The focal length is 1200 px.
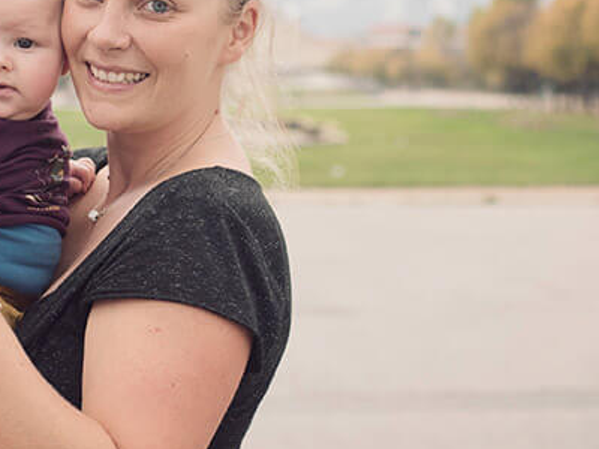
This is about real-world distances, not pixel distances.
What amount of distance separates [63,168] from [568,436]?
5516mm

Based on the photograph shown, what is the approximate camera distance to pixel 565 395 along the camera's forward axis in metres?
7.54

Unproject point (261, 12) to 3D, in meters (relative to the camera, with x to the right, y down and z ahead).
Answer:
(-0.05, -0.28, 1.58)

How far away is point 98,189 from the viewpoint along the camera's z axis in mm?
1738

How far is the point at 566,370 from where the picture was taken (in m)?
8.20

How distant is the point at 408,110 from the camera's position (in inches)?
2715

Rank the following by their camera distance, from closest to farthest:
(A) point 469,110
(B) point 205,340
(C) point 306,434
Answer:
(B) point 205,340 → (C) point 306,434 → (A) point 469,110

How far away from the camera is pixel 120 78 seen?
141cm

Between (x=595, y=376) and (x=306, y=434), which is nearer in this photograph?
(x=306, y=434)

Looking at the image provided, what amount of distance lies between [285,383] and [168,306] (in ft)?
21.3

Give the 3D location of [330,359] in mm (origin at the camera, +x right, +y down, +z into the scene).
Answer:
(203, 929, 8358)

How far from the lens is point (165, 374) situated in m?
1.26

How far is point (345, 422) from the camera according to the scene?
22.5 ft

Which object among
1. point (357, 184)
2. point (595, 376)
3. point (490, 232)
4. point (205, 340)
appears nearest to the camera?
point (205, 340)

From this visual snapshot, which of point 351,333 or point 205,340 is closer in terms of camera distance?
point 205,340

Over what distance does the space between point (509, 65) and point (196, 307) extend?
79311 mm

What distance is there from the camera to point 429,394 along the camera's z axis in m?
7.50

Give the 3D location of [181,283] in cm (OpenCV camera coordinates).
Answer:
(-13, 6, 129)

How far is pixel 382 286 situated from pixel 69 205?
9784 mm

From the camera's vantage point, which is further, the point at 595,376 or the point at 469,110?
the point at 469,110

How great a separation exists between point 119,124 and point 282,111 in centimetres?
49

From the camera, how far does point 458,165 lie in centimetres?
3122

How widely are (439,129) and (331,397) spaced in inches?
1573
